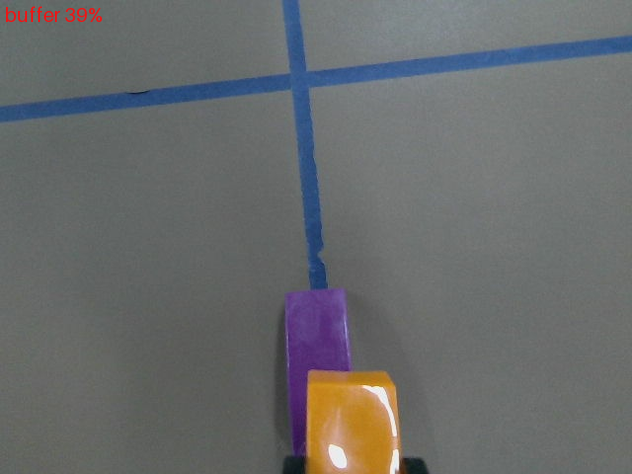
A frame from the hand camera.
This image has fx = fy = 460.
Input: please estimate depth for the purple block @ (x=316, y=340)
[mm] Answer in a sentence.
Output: The photo places the purple block @ (x=316, y=340) at a depth of 222 mm.
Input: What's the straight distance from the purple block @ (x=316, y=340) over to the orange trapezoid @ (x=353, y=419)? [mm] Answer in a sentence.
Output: Measured in 3D, the distance from the purple block @ (x=316, y=340) to the orange trapezoid @ (x=353, y=419) is 67 mm.
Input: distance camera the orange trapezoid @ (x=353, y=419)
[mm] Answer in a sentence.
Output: From the look of it, the orange trapezoid @ (x=353, y=419) is 158 mm from the camera.
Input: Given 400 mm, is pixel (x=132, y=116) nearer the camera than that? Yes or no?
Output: yes
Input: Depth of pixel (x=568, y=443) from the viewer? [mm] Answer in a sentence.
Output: From the viewpoint of this photo, pixel (x=568, y=443) is 240 mm away.
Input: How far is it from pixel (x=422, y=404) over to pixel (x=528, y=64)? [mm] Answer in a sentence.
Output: Taking depth into account, pixel (x=422, y=404) and pixel (x=528, y=64) are 203 mm apart.
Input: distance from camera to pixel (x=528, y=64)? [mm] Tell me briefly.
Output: The photo places pixel (x=528, y=64) at a depth of 265 mm.
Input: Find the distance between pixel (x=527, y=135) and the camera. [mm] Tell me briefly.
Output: The camera sees pixel (x=527, y=135) at a depth of 260 mm.
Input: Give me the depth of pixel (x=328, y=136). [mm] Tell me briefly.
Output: The z-distance from the camera to pixel (x=328, y=136) is 264 mm.
